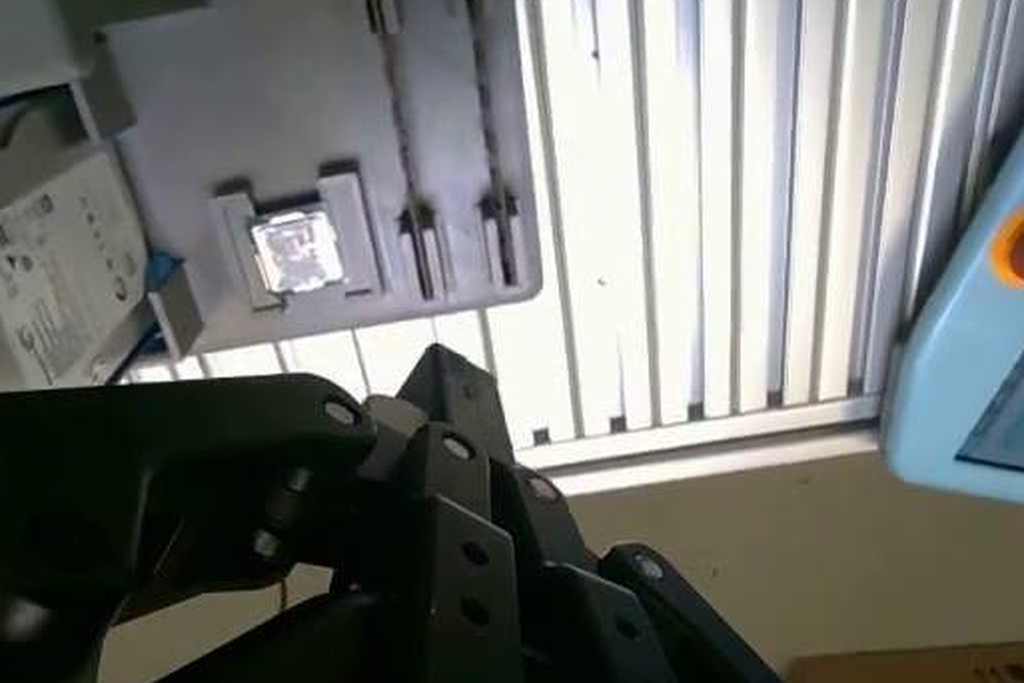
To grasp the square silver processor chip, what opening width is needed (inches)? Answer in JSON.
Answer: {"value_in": 1.4}
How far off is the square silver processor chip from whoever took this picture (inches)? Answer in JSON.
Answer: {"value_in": 13.5}
